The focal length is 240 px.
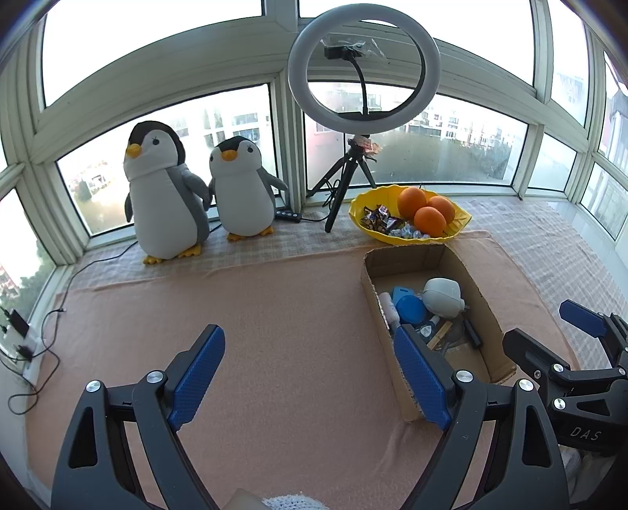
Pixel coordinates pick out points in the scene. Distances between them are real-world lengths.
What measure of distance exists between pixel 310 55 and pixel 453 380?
0.383 metres

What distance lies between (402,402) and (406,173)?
57.9 centimetres

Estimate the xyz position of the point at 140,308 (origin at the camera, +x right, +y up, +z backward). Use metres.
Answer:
(-0.324, -0.092, -0.375)

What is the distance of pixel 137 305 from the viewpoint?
1.245 ft

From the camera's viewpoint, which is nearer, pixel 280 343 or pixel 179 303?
pixel 280 343

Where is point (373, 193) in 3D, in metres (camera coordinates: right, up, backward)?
(0.151, 0.160, -0.543)

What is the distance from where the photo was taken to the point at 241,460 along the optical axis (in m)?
0.208

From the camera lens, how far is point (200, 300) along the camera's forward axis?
390mm

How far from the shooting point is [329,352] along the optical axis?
0.318 meters

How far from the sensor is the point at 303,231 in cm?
52.1

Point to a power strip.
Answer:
[20, 334]

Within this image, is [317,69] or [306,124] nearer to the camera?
[317,69]

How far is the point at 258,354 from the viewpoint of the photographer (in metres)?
0.319

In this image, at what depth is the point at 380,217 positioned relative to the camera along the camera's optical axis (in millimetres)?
487

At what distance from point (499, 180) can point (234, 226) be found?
36.73 inches

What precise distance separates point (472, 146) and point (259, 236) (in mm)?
696

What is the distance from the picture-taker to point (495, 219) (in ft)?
1.820
